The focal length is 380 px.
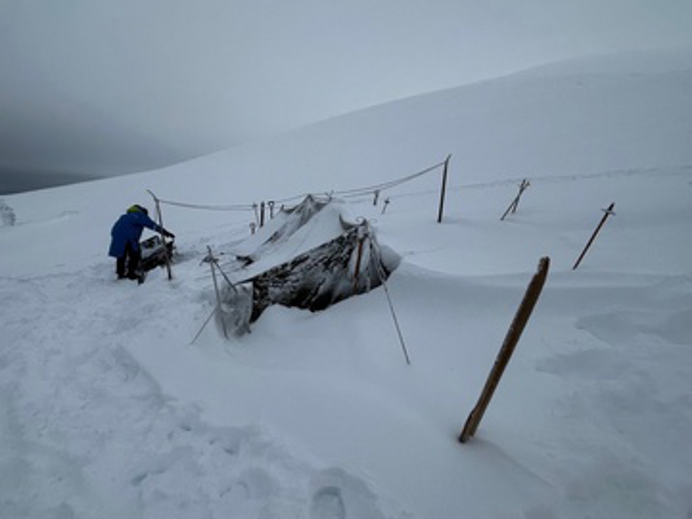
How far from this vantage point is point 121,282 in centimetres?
732

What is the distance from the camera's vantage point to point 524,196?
11038 millimetres

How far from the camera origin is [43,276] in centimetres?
834

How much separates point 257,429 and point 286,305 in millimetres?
2011

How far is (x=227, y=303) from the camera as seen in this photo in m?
4.97

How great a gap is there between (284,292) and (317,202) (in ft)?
9.92

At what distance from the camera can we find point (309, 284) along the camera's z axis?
5018 millimetres

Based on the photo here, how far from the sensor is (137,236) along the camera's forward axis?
24.4 feet

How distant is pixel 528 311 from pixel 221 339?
3.43 m

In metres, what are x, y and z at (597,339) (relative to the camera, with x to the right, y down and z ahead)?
(2.44, 0.79, 4.11)

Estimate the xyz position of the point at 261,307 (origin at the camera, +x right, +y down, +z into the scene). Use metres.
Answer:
(-1.14, 0.64, 4.97)

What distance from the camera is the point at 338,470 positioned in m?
2.87

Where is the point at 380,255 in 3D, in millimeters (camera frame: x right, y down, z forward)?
(429, -50, 5283)

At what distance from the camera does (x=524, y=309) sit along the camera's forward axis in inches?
104

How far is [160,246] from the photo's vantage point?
29.7ft

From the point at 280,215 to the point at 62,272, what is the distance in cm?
557

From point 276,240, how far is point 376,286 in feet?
10.1
